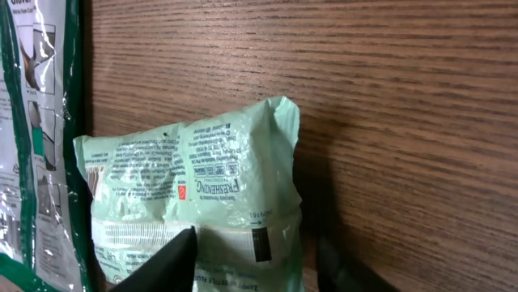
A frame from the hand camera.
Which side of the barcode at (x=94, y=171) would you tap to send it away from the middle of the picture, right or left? right
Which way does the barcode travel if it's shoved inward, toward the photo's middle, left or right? right
